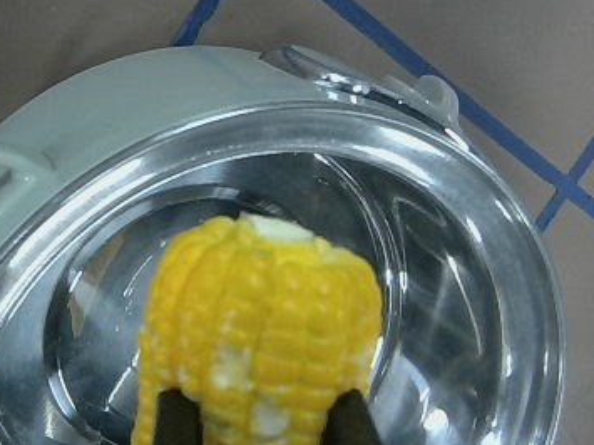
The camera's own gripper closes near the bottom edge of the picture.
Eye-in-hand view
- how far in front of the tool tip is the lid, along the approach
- 16.4 centimeters
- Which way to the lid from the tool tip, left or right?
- right
